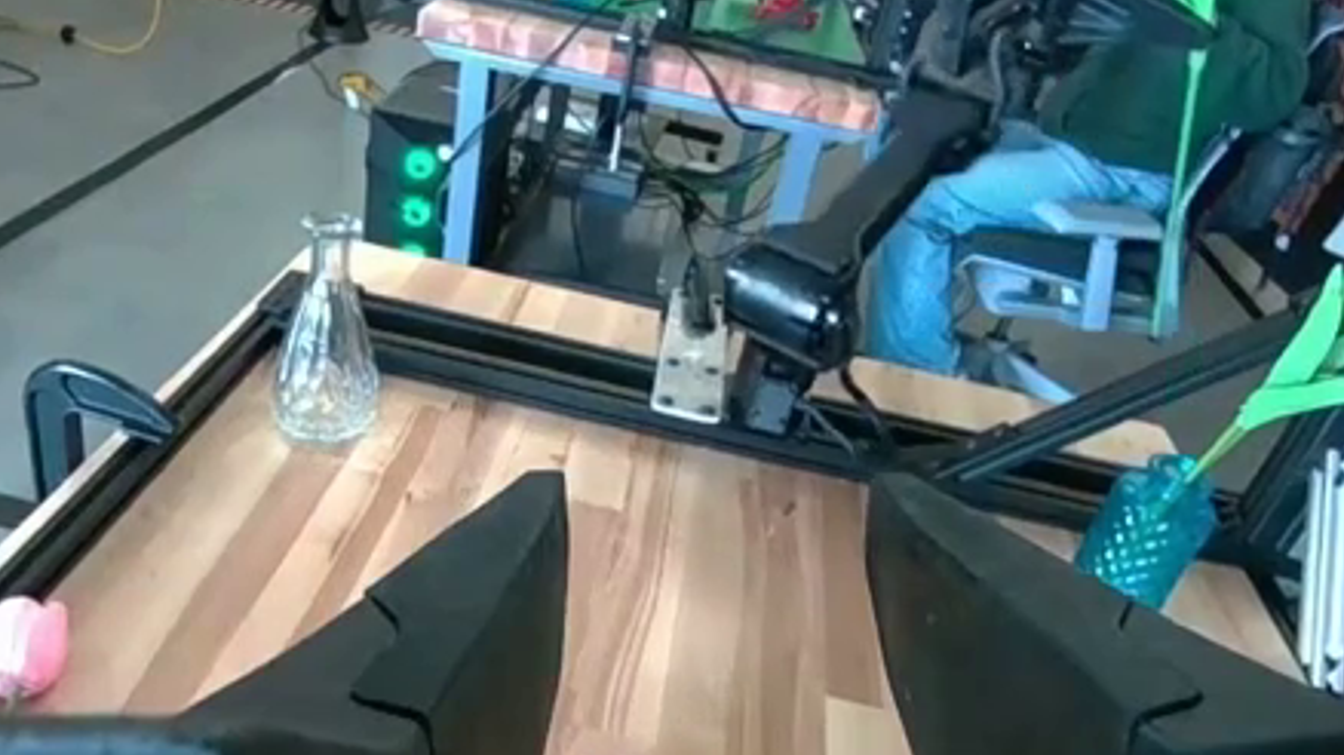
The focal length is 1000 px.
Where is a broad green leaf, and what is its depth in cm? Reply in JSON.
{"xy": [1278, 403], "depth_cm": 47.9}
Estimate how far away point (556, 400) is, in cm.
72.3
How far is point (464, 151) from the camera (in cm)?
180.3
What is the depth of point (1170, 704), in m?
0.060
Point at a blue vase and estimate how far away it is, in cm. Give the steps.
Position in the image: (1155, 526)
Endpoints: (1110, 498), (1199, 551)
Span in the image = √((1199 - 1110)² + (551 - 498)²) = 104 px
Real span ≈ 5.5 cm
Depth = focal length × real span / span in the image = 1000 × 5.5 / 104 = 52.9 cm
